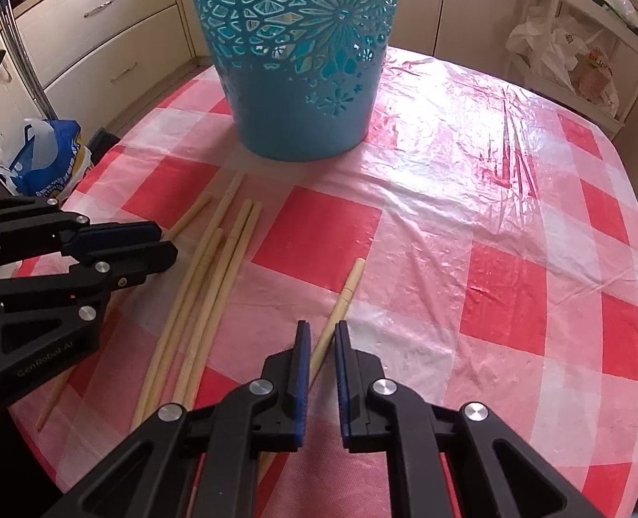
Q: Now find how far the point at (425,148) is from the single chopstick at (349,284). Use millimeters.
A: About 119 millimeters apart.
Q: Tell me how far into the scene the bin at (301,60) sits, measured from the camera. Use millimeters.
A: Roughly 116 millimeters from the viewpoint.
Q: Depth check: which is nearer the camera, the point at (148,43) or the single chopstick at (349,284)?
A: The single chopstick at (349,284), I think.
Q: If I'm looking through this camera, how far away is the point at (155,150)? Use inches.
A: About 8 inches from the camera.
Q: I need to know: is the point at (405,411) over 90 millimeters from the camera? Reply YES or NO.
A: NO.
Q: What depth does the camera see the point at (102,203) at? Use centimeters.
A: I'd estimate 17 centimeters.
